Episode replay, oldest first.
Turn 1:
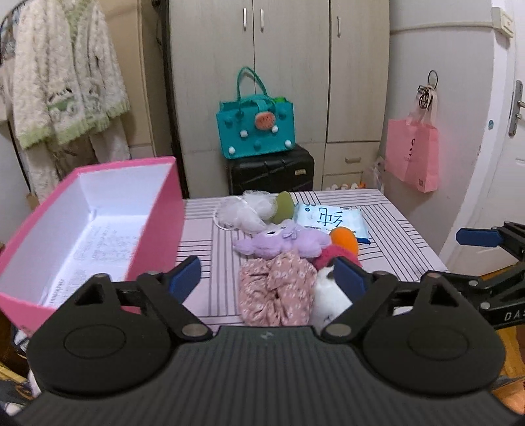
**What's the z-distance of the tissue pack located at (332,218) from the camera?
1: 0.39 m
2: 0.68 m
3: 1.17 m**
1

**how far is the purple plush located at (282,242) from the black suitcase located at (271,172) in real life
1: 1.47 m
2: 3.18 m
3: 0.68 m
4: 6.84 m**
3

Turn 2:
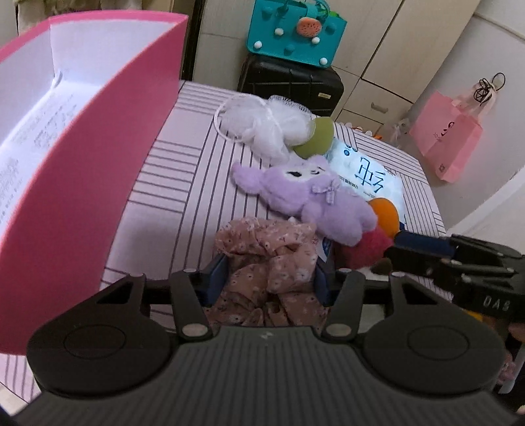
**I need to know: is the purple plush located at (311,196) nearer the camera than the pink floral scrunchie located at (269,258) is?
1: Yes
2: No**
2

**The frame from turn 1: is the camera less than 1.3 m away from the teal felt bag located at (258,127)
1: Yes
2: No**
1

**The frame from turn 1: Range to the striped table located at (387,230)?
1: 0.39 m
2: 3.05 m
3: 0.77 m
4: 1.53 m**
1

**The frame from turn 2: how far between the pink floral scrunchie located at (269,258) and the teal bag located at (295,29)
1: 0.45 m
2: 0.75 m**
2

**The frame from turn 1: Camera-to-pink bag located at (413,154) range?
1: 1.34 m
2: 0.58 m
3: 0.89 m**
3

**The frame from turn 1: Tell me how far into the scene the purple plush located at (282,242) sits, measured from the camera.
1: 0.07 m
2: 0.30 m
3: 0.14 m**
2

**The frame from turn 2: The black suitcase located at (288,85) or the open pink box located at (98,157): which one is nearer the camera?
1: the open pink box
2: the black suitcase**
1

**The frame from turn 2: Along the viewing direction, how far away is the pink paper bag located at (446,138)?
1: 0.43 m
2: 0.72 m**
2

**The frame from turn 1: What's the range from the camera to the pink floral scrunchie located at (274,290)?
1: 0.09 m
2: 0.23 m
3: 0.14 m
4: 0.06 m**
2

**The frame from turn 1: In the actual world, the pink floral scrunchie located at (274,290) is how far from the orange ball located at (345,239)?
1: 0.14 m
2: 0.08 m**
1

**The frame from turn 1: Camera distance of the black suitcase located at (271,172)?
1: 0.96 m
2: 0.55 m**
1

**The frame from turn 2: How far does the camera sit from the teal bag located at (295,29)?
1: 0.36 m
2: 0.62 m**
2

